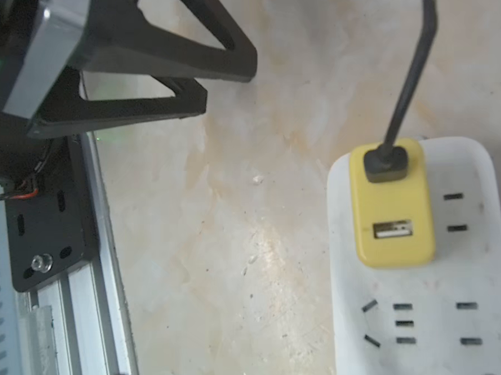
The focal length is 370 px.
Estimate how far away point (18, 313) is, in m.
0.266
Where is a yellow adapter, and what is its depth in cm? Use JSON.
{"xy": [392, 214], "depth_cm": 12.3}
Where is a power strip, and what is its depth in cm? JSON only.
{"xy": [419, 334], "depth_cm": 15.6}
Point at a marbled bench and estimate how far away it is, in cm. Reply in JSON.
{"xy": [240, 277], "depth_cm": 21.6}
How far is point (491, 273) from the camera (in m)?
0.152
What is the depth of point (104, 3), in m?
0.102
